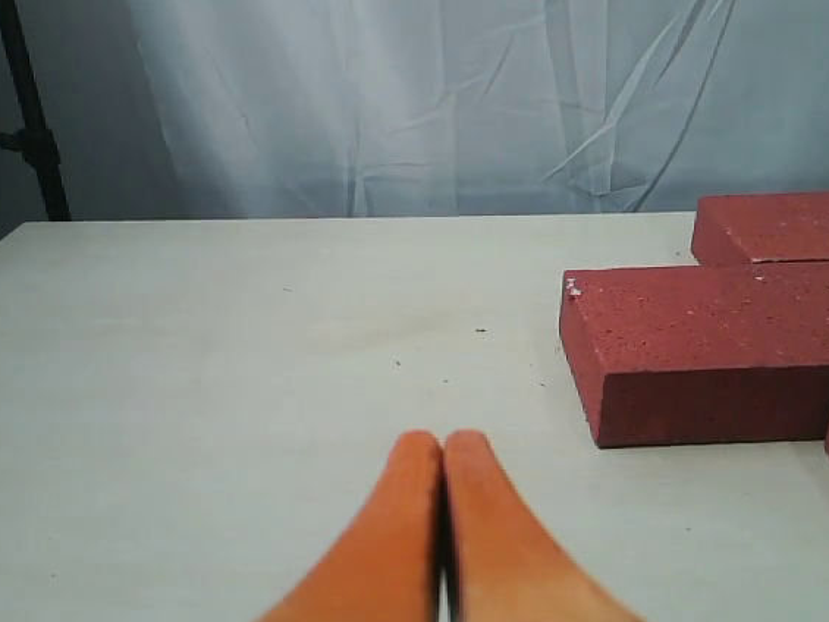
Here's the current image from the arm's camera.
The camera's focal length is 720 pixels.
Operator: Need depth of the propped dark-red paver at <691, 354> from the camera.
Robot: 39.2 centimeters.
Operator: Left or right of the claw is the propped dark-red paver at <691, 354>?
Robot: Right.
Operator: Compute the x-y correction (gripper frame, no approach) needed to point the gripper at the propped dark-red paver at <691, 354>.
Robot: Right 13.8 centimeters, down 9.5 centimeters.
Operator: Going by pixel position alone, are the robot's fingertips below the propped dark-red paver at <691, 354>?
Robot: Yes.
